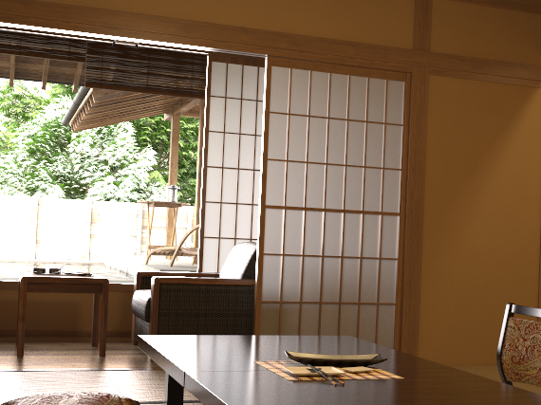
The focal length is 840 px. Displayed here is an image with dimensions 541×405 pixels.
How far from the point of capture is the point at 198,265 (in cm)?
678

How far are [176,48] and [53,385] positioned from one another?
327 cm

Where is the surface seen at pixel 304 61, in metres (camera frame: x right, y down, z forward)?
(0.21, -0.89, 5.34)

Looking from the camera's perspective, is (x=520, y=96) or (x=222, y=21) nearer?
(x=222, y=21)

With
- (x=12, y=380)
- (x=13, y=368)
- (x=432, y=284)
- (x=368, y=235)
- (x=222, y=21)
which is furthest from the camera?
(x=368, y=235)

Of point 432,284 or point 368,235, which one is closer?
point 432,284

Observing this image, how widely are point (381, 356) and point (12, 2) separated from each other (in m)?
2.96

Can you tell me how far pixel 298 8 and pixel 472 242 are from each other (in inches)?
76.1

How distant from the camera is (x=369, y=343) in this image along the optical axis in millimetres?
3659

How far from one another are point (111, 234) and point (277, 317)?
5.23 meters

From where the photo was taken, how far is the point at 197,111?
37.7 ft

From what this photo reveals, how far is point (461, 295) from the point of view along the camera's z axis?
5.60 meters

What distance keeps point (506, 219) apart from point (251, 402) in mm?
3886

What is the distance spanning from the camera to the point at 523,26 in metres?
5.80

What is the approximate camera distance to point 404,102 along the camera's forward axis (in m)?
5.54

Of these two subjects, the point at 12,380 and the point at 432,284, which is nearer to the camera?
the point at 12,380

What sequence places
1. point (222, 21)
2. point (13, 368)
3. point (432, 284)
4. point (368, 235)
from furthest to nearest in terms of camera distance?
point (368, 235) > point (432, 284) > point (222, 21) > point (13, 368)

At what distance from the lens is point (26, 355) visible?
5357 millimetres

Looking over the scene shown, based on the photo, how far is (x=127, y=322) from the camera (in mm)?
6600

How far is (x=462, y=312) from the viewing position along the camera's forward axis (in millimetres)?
5598

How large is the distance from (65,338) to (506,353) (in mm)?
3589

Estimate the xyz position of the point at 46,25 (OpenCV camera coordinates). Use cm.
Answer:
(-126, -100, 485)

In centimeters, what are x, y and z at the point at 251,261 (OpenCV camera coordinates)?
(-13, 40, 567)
